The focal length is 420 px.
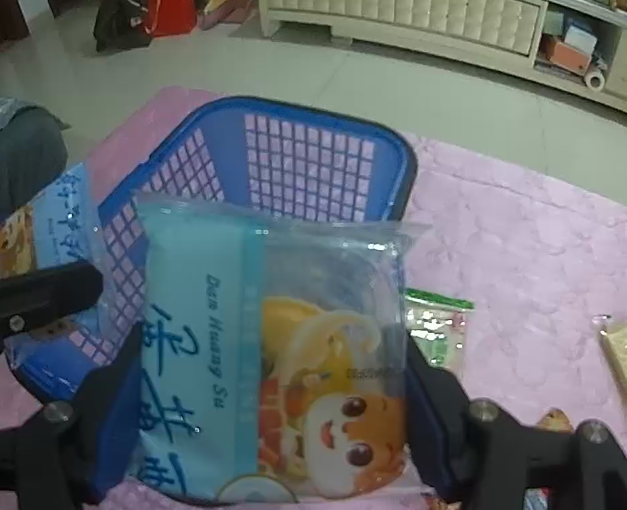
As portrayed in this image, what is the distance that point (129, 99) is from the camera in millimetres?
1311

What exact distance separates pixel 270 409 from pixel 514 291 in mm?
312

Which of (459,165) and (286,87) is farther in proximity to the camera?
(286,87)

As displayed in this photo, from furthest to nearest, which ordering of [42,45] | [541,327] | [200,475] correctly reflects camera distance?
[42,45] > [541,327] > [200,475]

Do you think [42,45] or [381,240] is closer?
[381,240]

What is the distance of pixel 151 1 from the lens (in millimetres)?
1465

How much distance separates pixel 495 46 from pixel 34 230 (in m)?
1.580

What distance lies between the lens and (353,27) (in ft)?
4.646

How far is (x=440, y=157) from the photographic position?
1.453 feet

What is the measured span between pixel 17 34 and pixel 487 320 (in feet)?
9.718

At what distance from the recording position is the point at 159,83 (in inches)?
53.81

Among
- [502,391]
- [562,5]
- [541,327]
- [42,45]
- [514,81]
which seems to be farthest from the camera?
[42,45]

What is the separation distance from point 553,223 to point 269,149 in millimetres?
302

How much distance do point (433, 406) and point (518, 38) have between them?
1562 mm

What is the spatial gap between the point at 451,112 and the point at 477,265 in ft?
3.347

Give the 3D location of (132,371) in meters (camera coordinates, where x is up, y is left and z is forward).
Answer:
(-0.027, 0.040, 0.084)

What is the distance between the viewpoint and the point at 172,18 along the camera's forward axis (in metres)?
1.579

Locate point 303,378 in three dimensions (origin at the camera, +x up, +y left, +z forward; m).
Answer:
(-0.028, 0.002, 0.091)

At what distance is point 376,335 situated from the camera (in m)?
0.096

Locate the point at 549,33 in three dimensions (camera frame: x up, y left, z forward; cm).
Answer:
(78.1, -89.9, 117.4)

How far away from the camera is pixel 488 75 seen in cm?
136.5

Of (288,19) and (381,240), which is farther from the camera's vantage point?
(288,19)

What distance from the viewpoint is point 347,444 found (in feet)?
0.295
